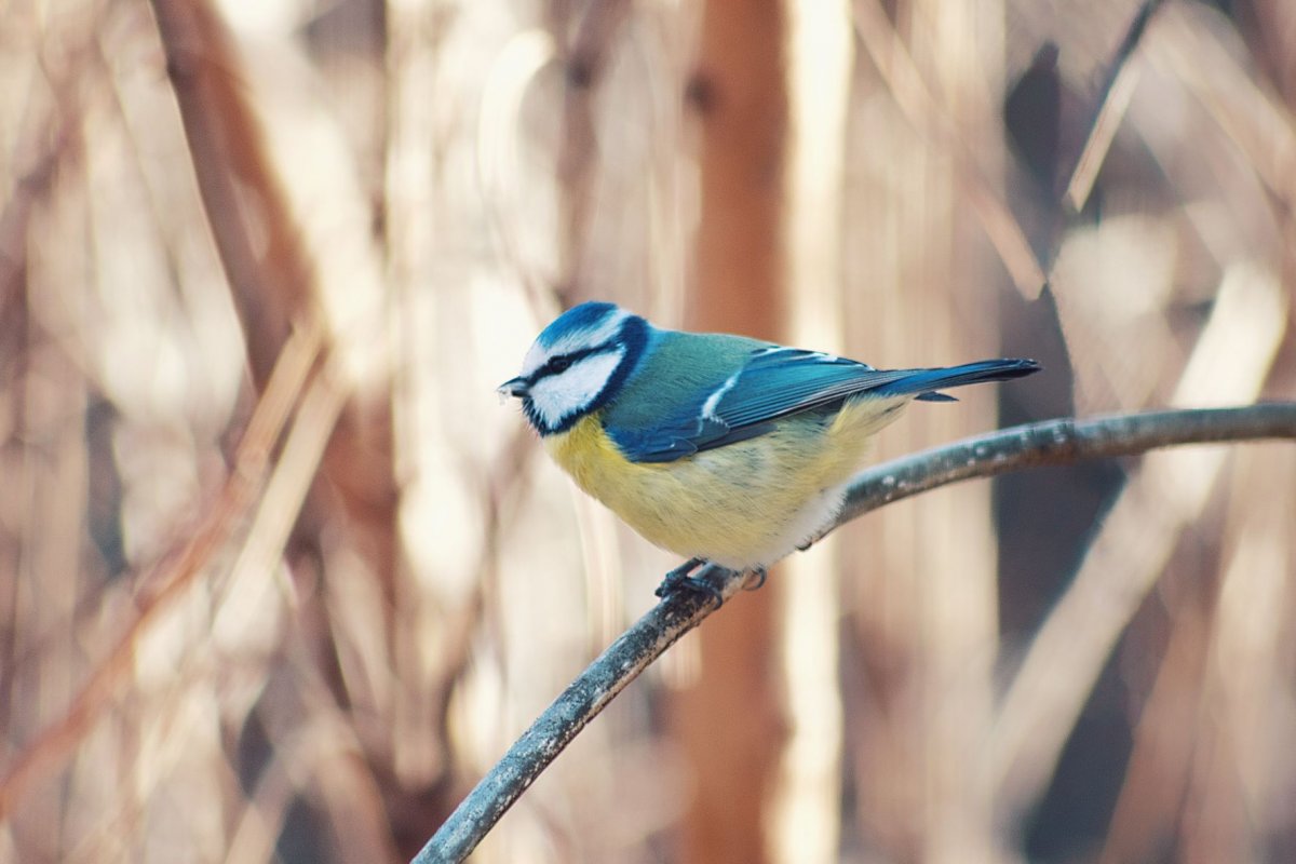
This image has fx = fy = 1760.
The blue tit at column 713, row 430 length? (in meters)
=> It's about 0.112 meters long.
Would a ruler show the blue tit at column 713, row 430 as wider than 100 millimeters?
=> no
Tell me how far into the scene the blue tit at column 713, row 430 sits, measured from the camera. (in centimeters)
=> It's 37.4 centimeters away.
